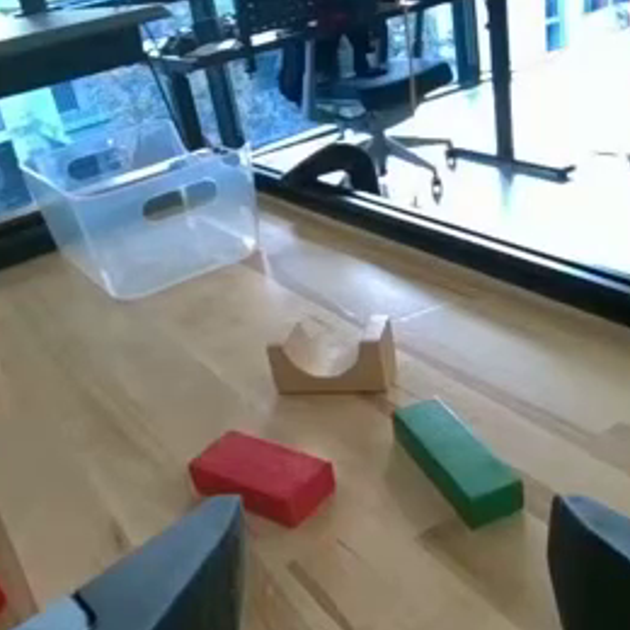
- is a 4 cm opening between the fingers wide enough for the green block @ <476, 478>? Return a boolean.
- True
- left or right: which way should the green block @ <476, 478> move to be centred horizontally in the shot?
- Left.
